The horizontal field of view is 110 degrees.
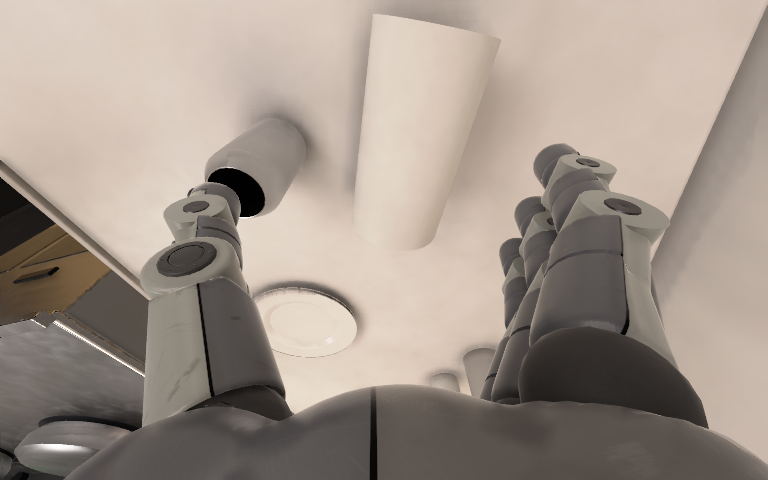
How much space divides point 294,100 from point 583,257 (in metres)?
0.400

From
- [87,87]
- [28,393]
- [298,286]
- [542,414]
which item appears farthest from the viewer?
[28,393]

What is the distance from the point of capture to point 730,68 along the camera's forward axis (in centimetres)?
35.3

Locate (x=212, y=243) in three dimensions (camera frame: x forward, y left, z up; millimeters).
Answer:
(102, 65, -1)

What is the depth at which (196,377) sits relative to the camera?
6.2 cm

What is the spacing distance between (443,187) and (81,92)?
1.624 feet

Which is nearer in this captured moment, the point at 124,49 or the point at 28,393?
the point at 124,49

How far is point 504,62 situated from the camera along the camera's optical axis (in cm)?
34.6

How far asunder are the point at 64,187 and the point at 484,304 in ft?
2.689

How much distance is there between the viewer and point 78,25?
319 millimetres

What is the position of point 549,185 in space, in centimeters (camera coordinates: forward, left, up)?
(12.3, -7.5, 2.5)

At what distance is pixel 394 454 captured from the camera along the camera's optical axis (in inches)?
1.06

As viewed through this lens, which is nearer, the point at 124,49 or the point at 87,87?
the point at 124,49

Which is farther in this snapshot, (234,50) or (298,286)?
(298,286)

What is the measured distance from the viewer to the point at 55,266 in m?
1.016

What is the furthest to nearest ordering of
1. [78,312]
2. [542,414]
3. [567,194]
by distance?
[78,312] > [567,194] > [542,414]

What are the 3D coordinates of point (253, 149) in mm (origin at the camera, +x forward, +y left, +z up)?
(280, 135, 93)

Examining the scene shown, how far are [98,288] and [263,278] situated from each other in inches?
26.41

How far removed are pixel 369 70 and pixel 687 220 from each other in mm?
670

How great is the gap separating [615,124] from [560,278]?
1.569ft

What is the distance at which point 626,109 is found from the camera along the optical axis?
38.2 cm

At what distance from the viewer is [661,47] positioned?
339 millimetres

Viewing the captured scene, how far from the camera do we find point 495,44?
9.81 inches
